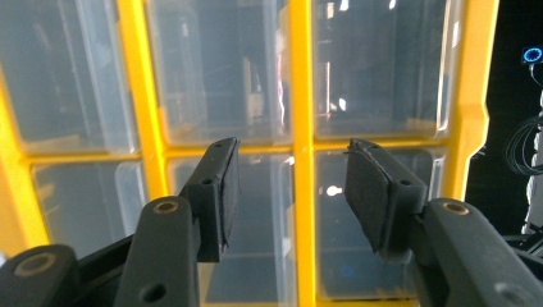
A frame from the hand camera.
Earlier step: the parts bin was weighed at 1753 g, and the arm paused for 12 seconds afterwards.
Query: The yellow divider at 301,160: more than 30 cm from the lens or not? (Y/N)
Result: N
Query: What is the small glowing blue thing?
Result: It is a ring-shaped blue light.
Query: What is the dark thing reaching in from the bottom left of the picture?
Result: It is one of the gripper's black fingers.
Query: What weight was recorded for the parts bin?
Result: 1753 g
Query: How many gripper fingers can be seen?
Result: Two gripper fingers can be seen.
